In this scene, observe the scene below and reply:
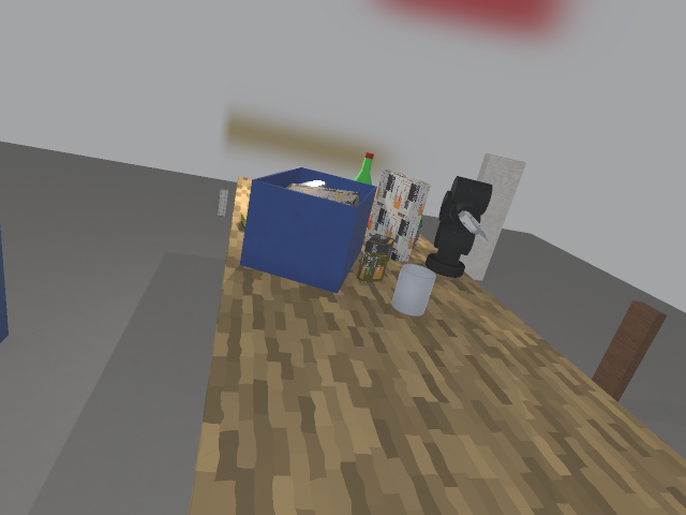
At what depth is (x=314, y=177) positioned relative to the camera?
1285mm

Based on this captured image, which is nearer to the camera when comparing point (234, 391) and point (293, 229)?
point (234, 391)

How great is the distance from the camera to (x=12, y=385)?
148.4 centimetres

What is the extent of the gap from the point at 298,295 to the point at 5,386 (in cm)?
133.1

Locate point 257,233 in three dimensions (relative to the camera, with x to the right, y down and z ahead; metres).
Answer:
(-0.209, -0.059, 0.973)

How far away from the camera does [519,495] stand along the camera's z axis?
52.5 centimetres

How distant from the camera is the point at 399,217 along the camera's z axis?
1.29 meters

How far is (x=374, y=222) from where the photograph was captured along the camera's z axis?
1393 mm

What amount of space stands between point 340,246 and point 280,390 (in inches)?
16.20

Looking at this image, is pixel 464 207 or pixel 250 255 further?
pixel 464 207

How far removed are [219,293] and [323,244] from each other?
171.3 centimetres

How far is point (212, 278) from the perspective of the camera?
2.65 meters

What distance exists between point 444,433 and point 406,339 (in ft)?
0.85

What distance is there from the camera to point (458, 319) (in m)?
1.00

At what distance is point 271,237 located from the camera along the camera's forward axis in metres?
0.97

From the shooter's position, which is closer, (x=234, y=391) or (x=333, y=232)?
(x=234, y=391)

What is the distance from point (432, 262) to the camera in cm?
129.2

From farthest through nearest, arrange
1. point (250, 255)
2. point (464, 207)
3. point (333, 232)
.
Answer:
1. point (464, 207)
2. point (250, 255)
3. point (333, 232)

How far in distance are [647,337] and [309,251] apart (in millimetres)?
1999

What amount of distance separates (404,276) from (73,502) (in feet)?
3.80

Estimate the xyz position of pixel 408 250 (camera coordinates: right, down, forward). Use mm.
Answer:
(219, -23, 1318)

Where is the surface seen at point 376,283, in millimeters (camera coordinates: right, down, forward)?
(93, 72, 1094)

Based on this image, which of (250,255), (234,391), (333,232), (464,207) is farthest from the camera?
(464,207)
